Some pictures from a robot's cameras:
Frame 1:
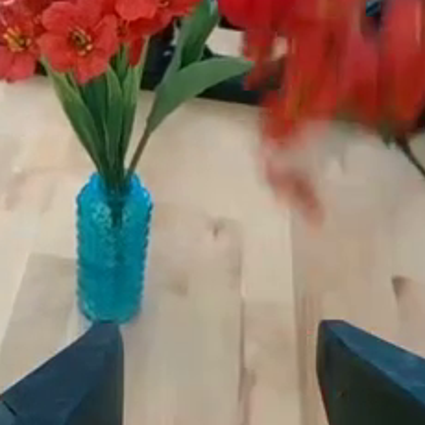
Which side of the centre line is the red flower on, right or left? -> left
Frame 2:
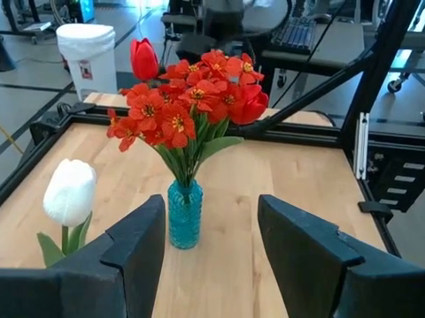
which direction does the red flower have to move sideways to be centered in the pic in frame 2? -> right
